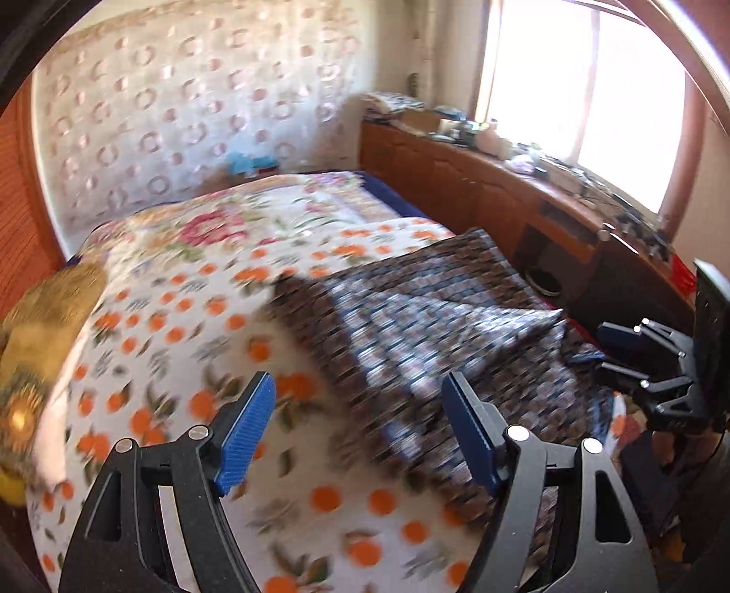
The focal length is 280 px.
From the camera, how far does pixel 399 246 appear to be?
404 millimetres

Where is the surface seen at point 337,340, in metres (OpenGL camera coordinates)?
(-0.017, -0.030, -0.233)

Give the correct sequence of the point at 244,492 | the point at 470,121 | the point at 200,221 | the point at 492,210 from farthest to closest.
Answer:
the point at 470,121, the point at 492,210, the point at 200,221, the point at 244,492

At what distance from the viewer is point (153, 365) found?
21.3 centimetres

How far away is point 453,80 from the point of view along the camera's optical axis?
1415mm

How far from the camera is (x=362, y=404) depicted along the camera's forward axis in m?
0.20

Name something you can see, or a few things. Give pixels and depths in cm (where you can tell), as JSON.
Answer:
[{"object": "dark brown-and-blue patterned garment", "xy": [434, 319]}, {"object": "wooden cabinet", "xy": [502, 192], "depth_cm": 116.9}, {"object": "yellow pillow", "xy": [46, 319]}]

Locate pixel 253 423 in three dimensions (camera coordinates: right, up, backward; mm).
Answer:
(-36, -40, -85)

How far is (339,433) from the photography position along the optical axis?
7.83 inches

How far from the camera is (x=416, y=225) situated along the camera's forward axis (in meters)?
0.46

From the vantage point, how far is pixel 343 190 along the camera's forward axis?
1.21 metres

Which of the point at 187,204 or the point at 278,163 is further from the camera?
the point at 278,163

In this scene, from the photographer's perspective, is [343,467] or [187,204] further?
[187,204]

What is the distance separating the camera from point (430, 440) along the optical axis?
0.19 meters

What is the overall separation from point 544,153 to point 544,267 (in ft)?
2.28

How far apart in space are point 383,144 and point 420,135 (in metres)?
0.35

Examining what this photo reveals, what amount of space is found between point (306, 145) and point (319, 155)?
0.13 m

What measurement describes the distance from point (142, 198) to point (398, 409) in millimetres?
2020
